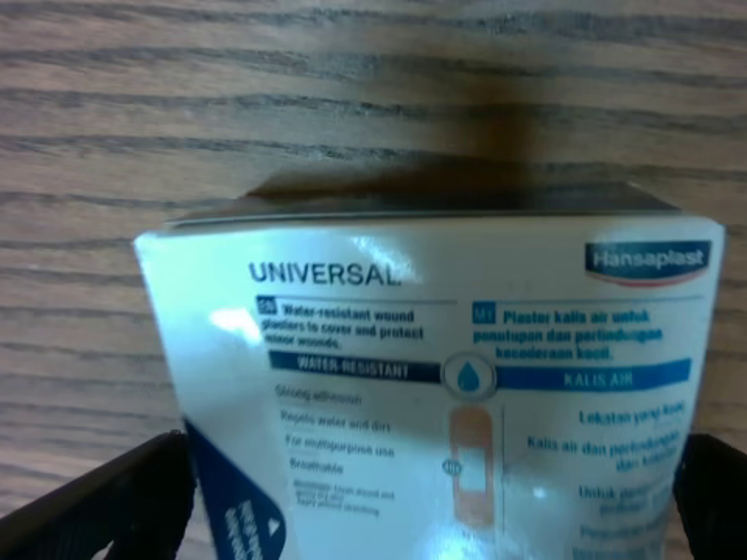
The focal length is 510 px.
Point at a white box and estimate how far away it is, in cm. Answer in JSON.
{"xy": [434, 357], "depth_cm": 7.3}
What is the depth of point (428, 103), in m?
0.099
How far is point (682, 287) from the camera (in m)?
0.067
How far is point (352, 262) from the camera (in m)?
0.070
